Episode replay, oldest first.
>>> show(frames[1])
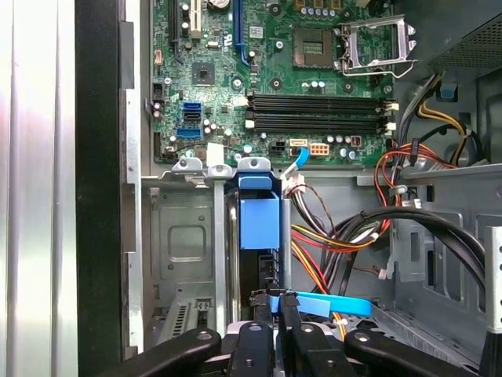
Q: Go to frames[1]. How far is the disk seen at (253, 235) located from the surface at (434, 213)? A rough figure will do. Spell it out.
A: Eighteen centimetres.
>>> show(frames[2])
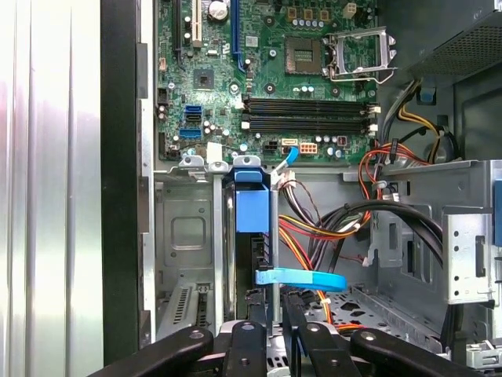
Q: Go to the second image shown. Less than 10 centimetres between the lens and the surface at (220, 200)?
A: No.
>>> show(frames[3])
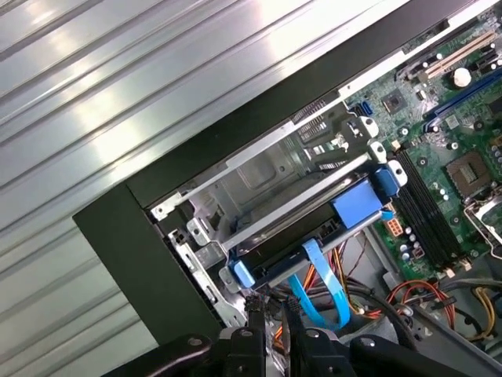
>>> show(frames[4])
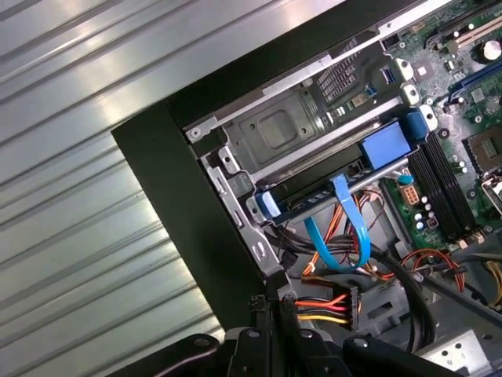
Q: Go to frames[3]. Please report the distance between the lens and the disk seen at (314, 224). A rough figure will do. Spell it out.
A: Twenty centimetres.
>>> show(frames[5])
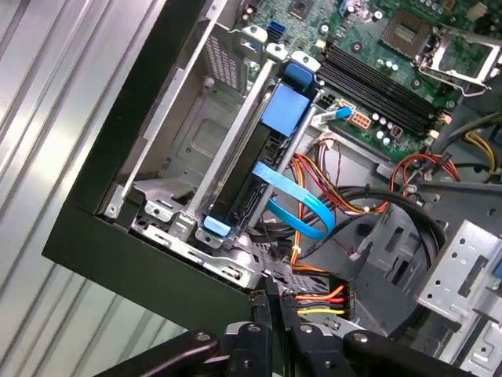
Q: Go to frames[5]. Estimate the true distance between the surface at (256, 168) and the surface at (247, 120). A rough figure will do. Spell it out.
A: Four centimetres.
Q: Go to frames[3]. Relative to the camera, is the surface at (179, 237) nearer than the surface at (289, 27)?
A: Yes.
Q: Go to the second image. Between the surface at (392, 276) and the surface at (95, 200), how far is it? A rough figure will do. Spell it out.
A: Thirty-three centimetres.
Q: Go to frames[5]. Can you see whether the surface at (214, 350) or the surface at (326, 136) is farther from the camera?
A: The surface at (326, 136).
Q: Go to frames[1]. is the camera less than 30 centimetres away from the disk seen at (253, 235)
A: Yes.
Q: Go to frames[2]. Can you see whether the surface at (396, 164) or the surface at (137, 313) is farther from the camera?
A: The surface at (396, 164).
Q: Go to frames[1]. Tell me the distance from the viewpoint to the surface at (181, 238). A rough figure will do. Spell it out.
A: Thirty-one centimetres.
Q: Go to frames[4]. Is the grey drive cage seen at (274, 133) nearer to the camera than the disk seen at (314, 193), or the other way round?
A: The disk.
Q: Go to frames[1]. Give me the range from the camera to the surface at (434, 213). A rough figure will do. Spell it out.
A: Twenty-six centimetres.
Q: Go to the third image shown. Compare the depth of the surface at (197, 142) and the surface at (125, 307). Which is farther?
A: The surface at (125, 307).
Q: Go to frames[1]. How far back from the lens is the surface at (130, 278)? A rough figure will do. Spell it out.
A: Fifteen centimetres.
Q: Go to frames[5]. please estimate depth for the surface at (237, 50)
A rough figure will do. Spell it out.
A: Twenty-one centimetres.
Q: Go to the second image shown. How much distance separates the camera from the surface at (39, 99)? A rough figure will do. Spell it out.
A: Thirty-three centimetres.
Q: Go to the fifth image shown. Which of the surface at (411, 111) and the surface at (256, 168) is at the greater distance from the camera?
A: The surface at (411, 111).
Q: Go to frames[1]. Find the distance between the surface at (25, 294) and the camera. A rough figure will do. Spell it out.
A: Thirty centimetres.
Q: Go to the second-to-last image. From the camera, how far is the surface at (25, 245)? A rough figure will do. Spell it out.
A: Thirty-five centimetres.
